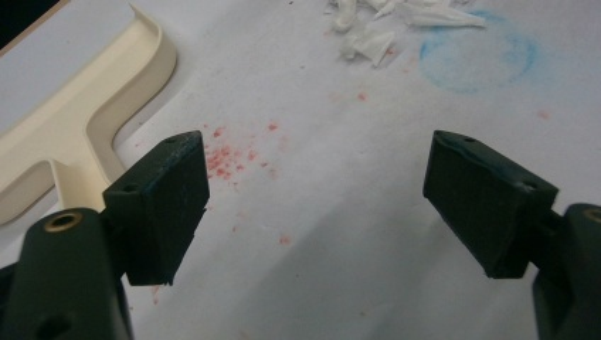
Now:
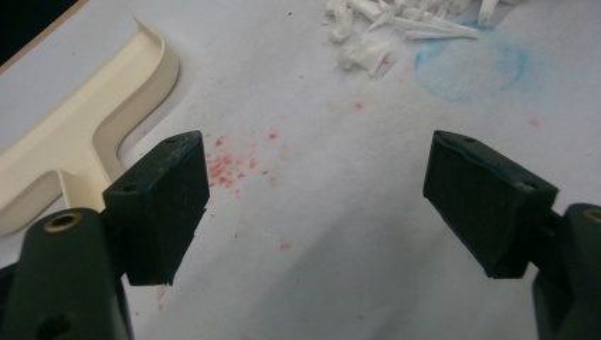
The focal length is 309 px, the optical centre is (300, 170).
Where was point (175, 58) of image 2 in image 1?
[172, 47]
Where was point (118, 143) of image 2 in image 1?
[113, 134]
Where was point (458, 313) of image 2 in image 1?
[463, 310]
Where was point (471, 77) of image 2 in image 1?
[478, 68]
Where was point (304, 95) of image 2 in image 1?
[305, 86]
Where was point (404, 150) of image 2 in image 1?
[408, 143]
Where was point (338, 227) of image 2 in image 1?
[339, 221]
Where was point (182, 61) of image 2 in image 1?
[179, 50]
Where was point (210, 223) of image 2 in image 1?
[207, 216]
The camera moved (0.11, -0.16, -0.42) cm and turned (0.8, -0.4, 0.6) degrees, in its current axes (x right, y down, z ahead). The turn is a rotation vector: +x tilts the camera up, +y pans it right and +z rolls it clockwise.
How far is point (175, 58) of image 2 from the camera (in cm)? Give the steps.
Match in image 1: (172, 47)
Lens distortion: small
Corrected for the turn = (172, 47) rotated by (-0.8, 0.4, -0.6) degrees = (174, 54)
Parallax in y = 54 - 58 = -4 px, too small to triangulate
Depth by eye: about 20.8 cm
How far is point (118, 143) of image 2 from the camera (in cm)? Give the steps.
Match in image 1: (113, 134)
Lens distortion: small
Corrected for the turn = (113, 134) rotated by (-0.8, 0.4, -0.6) degrees = (116, 140)
Parallax in y = 140 - 143 = -3 px, too small to triangulate
Depth by eye: about 19.4 cm
